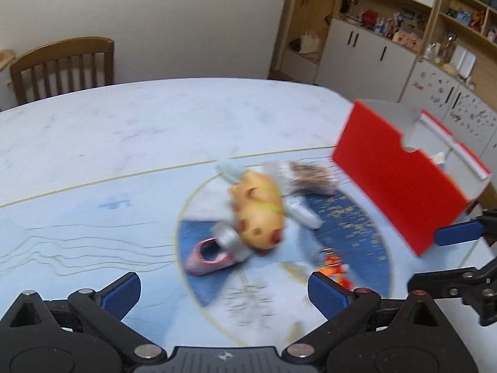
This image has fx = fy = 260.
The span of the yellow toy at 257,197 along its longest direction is 3.1 inches.
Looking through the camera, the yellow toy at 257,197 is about 9.3 inches away.
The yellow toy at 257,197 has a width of 1.8 inches.
